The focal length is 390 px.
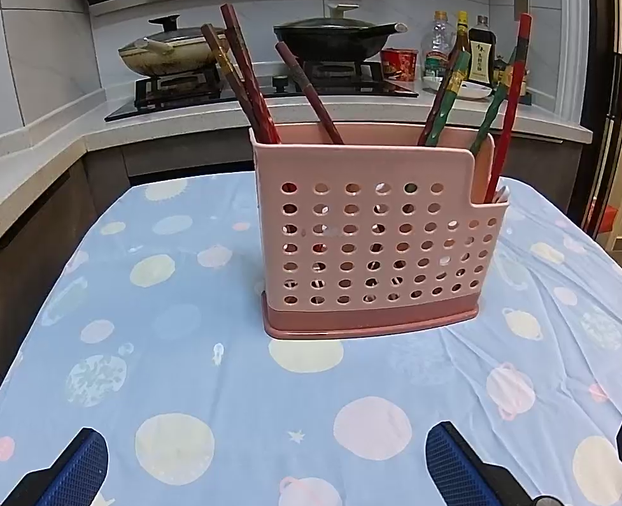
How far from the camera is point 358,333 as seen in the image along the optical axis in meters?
0.289

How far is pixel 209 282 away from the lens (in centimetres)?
34.3

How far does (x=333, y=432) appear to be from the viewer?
0.218 metres

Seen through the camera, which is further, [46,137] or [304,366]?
[46,137]

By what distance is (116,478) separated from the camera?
0.587ft

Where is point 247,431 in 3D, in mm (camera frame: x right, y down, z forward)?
(-37, 107, 217)

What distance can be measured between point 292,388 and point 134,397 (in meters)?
0.109

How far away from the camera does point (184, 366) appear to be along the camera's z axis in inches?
10.21

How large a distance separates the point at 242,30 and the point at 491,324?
1.236 metres

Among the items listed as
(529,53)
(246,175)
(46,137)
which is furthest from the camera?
(529,53)

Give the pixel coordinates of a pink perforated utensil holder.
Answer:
(374, 243)

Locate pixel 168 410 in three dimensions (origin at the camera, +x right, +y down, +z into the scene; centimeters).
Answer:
(-9.1, 10.0, 22.6)

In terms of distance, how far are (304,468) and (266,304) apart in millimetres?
145

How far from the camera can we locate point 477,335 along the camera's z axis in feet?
0.964

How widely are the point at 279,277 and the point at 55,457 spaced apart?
195 mm

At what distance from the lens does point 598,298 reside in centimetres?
34.2

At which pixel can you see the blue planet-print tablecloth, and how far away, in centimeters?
[237,408], 23.1 centimeters

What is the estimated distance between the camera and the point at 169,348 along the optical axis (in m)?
0.272

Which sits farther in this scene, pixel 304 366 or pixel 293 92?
pixel 293 92
